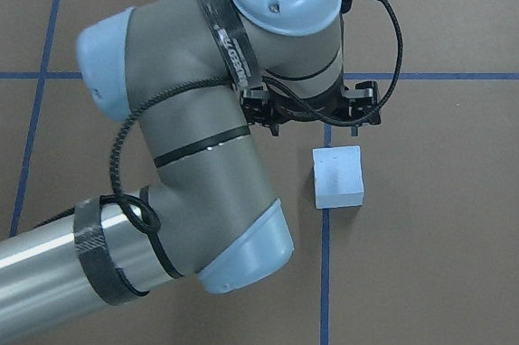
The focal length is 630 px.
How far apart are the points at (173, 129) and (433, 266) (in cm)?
45.6
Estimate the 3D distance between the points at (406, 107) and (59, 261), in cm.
55.0
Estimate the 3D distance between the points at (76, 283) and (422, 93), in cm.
56.7
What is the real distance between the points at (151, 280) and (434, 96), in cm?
53.8
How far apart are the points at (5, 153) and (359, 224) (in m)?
0.485
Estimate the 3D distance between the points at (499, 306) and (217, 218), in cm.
46.6
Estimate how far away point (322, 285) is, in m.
0.793
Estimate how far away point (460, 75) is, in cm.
90.0
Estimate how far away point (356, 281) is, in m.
0.796
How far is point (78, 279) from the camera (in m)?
0.443
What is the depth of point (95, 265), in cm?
44.2
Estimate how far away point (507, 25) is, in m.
0.932
